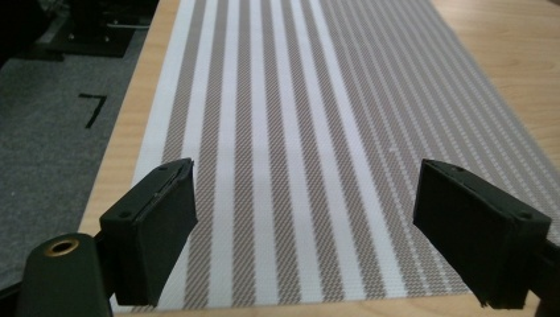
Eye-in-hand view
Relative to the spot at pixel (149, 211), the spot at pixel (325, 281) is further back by 81 millimetres.
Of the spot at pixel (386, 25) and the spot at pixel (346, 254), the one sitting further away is the spot at pixel (386, 25).
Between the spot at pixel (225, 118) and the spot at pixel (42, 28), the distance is 1520 millimetres.
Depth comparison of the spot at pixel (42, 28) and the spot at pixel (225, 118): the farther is the spot at pixel (42, 28).
